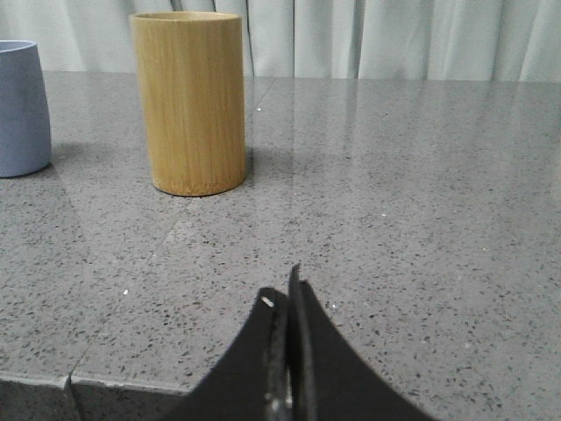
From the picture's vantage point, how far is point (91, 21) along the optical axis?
29.42 inches

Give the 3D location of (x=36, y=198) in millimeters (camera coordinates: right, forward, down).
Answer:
(-192, 346, -1)

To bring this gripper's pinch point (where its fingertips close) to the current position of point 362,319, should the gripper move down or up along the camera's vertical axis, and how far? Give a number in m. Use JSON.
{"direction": "down", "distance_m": 0.029}

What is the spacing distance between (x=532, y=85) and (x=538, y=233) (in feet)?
1.59

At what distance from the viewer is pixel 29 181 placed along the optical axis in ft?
1.24

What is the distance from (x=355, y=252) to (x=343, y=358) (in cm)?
20.1

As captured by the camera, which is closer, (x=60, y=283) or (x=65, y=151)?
(x=60, y=283)

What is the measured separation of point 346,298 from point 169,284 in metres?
0.10

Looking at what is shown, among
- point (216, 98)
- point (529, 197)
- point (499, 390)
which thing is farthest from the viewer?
point (529, 197)

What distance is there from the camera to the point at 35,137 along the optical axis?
378 millimetres

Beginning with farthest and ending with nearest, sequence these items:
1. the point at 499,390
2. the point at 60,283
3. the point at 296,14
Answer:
the point at 296,14 > the point at 60,283 > the point at 499,390

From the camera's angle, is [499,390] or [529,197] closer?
[499,390]

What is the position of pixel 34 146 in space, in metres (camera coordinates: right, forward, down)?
(-0.212, 0.381, -0.047)

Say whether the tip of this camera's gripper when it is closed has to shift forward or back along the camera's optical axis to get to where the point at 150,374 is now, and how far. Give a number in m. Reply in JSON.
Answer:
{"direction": "forward", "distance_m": 0.077}

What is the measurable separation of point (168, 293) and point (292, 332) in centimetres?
16.4

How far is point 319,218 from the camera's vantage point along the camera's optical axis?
0.31 meters

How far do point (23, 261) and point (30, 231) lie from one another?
0.122 feet

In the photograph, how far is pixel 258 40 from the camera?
2.387 ft

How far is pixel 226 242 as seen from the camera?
28.6 centimetres

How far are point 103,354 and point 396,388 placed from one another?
13.3 cm

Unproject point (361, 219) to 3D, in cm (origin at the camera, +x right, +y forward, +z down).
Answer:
(6.1, 31.2, 1.4)

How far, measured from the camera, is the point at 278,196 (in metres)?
0.35

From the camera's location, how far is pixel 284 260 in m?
0.27

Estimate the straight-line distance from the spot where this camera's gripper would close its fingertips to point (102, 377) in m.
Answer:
0.12

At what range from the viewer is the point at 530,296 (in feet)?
0.78

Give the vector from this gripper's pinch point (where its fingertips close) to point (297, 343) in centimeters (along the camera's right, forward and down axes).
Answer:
(0.1, -3.0, -0.3)
